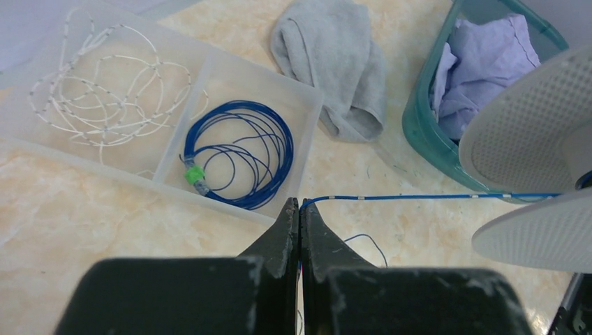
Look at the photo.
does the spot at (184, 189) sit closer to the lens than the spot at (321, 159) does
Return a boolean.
true

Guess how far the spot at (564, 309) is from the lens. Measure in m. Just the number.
0.468

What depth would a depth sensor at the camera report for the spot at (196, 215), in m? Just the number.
0.345

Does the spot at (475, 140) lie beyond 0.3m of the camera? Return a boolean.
false

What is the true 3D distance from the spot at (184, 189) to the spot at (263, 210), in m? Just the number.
0.094

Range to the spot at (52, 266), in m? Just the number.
0.292

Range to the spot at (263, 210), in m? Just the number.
0.366

